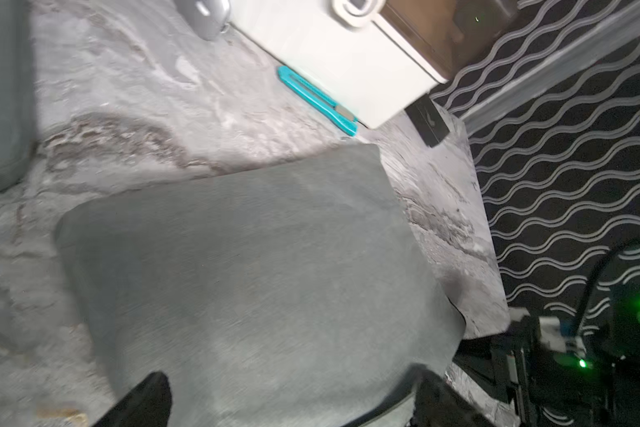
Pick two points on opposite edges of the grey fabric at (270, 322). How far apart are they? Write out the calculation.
Physical size ≈ 37.6 cm
Endpoints: (111, 381), (429, 265)
Size in pixels = √((429 - 111)² + (381 - 265)²) = 338 px
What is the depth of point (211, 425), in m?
0.212
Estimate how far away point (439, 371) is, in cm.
33.8
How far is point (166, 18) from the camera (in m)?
0.318
